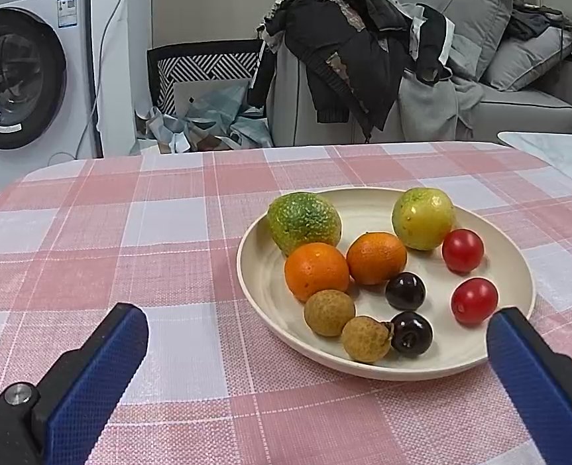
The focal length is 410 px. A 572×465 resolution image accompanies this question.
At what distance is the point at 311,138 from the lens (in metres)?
1.072

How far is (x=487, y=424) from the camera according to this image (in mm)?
165

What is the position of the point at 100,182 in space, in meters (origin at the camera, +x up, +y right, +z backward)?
(0.046, -0.187, -0.379)

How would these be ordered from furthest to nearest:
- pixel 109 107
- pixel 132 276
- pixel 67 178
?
pixel 109 107
pixel 67 178
pixel 132 276

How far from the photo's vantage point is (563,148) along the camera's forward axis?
0.772m

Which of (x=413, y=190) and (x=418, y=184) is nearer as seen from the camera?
(x=413, y=190)

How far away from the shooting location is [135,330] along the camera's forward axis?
0.101 metres

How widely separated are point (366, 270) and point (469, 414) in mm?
105

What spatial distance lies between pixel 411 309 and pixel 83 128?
1.107 metres

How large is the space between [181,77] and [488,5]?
1167 mm

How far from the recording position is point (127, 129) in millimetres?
1120

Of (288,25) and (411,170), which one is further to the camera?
(288,25)

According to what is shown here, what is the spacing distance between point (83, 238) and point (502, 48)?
4.875 feet

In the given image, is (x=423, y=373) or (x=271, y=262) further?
(x=271, y=262)

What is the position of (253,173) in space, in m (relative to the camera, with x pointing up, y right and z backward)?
(0.059, -0.033, -0.407)

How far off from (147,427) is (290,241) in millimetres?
143

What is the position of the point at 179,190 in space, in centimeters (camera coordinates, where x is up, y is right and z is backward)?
(3.8, -10.0, -37.3)

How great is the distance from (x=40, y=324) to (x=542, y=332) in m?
0.309

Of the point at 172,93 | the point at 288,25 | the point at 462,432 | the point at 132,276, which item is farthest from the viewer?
the point at 172,93

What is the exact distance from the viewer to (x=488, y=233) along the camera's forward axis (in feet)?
0.918

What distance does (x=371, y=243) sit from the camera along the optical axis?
0.244 m

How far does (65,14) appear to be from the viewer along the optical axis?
2.846ft

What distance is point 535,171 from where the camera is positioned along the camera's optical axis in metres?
0.434
